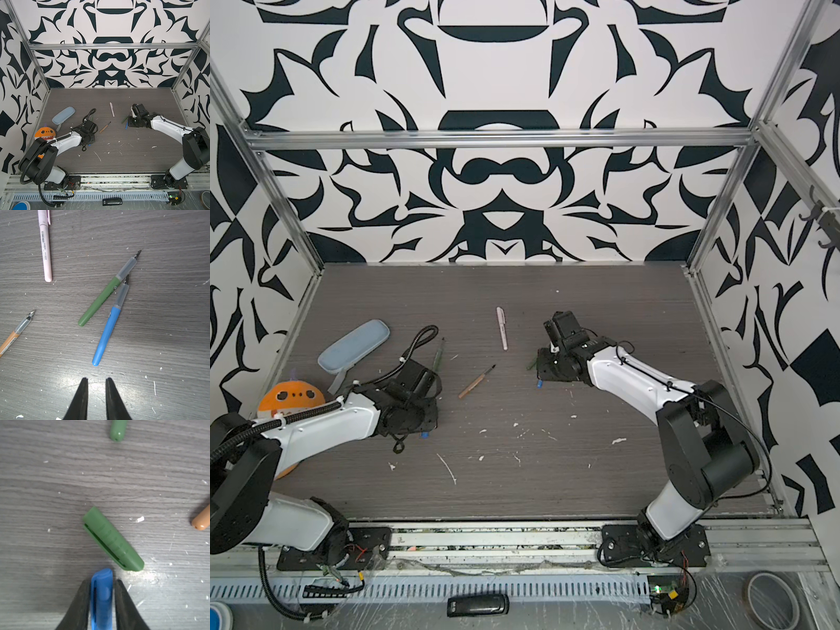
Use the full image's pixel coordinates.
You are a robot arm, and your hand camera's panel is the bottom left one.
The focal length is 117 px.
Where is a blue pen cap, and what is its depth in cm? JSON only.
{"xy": [101, 599], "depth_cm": 7.9}
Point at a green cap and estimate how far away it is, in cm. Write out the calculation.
Pixel: (112, 540)
Opposite edges: (86, 513), (138, 571)
Size in pixels = sqrt((138 - 86)^2 + (571 - 513)^2) = 78 px
True size ≈ 5.6 cm
Distance = focal length * true size / size in pixels = 117 * 5.6 / 78 = 8.4 cm
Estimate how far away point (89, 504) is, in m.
0.089
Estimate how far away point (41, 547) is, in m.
0.089
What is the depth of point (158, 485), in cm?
9.3
